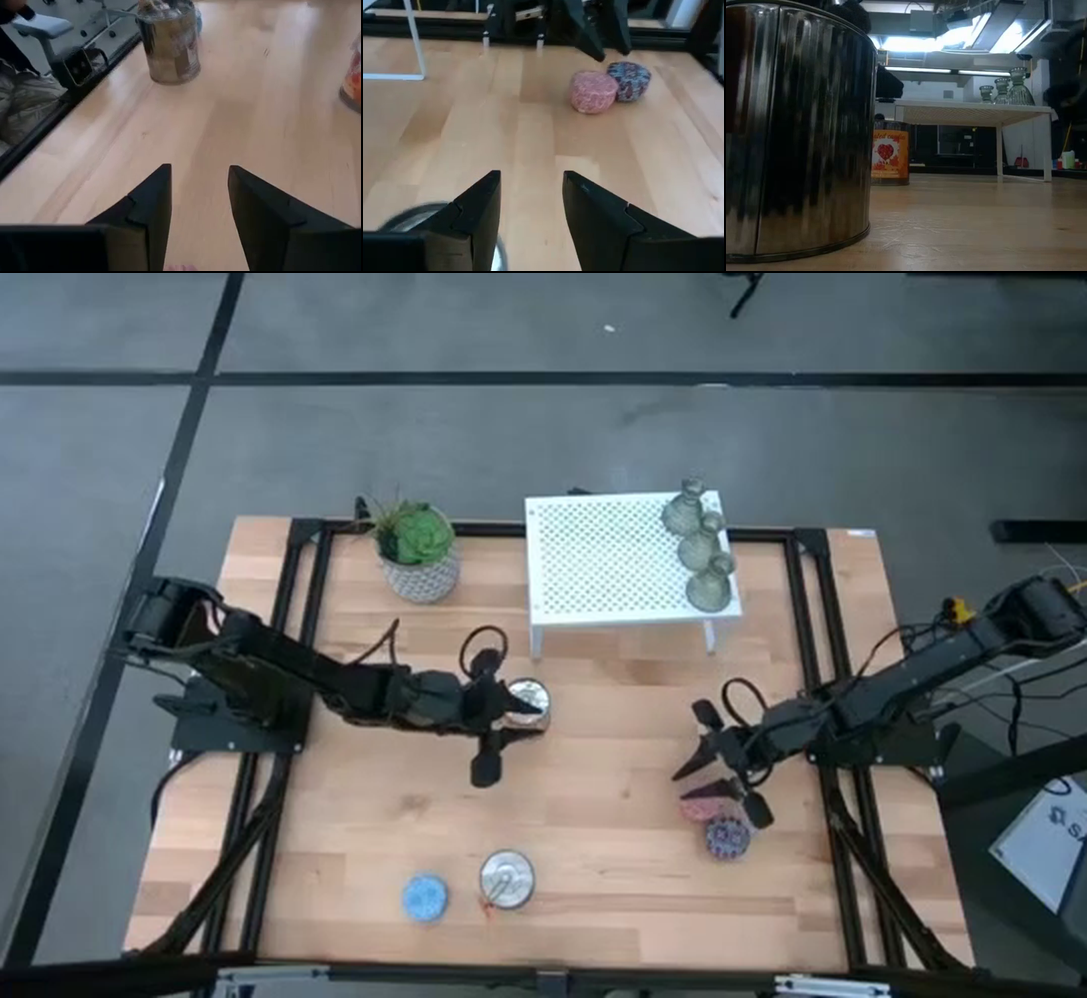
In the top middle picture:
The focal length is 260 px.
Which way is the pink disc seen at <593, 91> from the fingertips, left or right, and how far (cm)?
10.1 to the right

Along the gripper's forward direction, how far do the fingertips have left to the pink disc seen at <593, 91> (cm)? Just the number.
23.9

